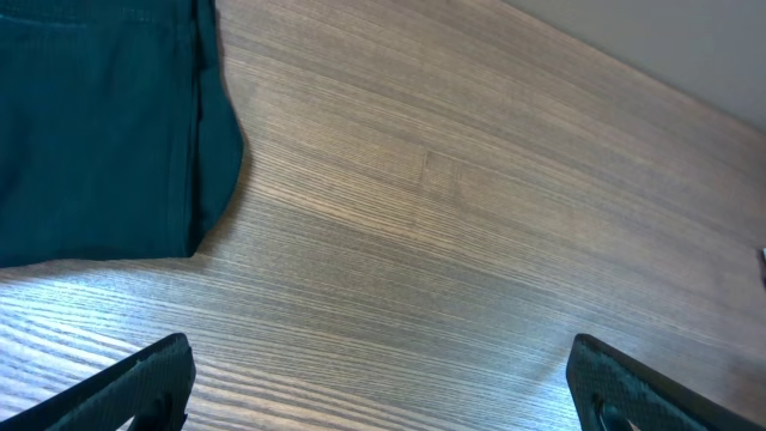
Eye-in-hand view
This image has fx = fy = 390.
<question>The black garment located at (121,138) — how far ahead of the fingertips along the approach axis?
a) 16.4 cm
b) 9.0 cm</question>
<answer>a</answer>
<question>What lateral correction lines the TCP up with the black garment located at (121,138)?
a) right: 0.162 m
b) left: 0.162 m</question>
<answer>b</answer>
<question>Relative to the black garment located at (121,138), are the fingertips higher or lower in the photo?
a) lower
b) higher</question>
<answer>a</answer>
